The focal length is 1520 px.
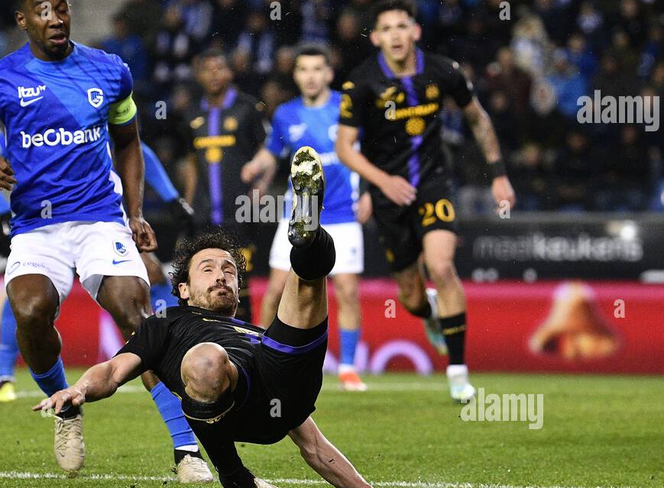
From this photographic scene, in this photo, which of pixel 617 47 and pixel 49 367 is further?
pixel 617 47

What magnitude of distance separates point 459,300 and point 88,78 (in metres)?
3.81

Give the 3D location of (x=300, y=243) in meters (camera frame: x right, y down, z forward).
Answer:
(-0.11, 0.00, 5.40)

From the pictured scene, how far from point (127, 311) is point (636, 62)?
10.2 meters

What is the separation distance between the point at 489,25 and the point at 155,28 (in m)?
3.69

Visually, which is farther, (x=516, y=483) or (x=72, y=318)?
(x=72, y=318)

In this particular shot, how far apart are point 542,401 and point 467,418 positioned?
1.32m

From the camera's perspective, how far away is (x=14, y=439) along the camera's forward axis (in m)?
8.49

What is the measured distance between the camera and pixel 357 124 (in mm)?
10499

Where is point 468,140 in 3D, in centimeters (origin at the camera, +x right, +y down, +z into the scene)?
(138, -105, 1542)

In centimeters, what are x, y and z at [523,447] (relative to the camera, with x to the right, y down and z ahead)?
(105, 111, 836)

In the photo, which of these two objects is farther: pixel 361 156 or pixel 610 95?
pixel 610 95

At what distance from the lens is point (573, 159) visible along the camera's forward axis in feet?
49.8

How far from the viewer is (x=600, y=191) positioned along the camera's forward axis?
14769 millimetres

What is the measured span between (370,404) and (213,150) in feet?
10.1

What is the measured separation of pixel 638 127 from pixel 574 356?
2826 mm

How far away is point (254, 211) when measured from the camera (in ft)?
45.3

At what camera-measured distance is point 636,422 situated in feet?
31.6

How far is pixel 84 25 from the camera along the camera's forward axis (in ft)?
61.3

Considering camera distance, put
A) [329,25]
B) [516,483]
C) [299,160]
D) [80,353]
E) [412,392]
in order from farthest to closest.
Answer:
[329,25]
[80,353]
[412,392]
[516,483]
[299,160]

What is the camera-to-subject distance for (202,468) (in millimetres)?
6974

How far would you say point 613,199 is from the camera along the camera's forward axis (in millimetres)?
14734

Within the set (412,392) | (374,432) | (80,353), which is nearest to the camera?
(374,432)
